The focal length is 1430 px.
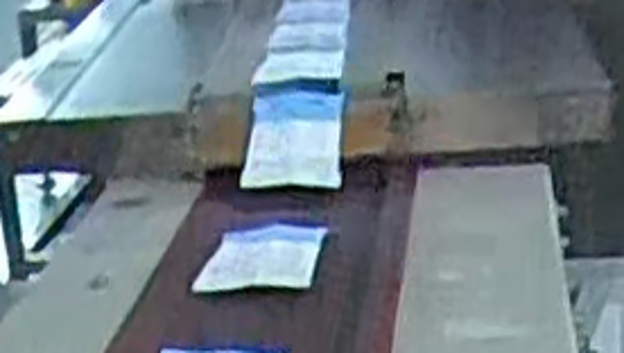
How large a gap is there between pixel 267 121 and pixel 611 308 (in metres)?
0.385

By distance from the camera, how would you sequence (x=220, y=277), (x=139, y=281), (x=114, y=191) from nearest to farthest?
(x=220, y=277), (x=139, y=281), (x=114, y=191)

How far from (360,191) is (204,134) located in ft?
0.540

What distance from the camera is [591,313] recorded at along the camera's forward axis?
141.3 centimetres

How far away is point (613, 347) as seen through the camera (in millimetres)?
1473

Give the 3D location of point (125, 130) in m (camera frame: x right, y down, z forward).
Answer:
(-0.177, -0.044, 1.342)

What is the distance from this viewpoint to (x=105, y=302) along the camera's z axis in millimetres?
1220

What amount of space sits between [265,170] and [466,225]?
0.707 ft

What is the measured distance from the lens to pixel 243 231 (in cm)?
111.7

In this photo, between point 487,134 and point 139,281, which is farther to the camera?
point 487,134

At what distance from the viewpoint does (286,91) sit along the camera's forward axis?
138.5cm

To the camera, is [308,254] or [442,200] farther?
[442,200]

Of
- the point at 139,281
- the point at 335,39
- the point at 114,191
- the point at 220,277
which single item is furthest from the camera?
the point at 335,39

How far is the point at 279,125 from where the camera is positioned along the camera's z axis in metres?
1.343

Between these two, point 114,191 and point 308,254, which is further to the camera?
point 114,191

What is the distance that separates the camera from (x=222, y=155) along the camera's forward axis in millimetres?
1364

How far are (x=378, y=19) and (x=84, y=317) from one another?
1.822ft

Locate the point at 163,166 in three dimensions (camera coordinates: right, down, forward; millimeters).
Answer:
(-144, -10, 1384)

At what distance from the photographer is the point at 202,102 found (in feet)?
4.378

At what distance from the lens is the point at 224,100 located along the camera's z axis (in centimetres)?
135.6

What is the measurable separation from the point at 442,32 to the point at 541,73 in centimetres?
21.2

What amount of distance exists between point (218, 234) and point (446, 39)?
25.36 inches

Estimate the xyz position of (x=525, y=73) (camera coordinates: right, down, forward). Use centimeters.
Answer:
(27.0, -13.1, 182.2)
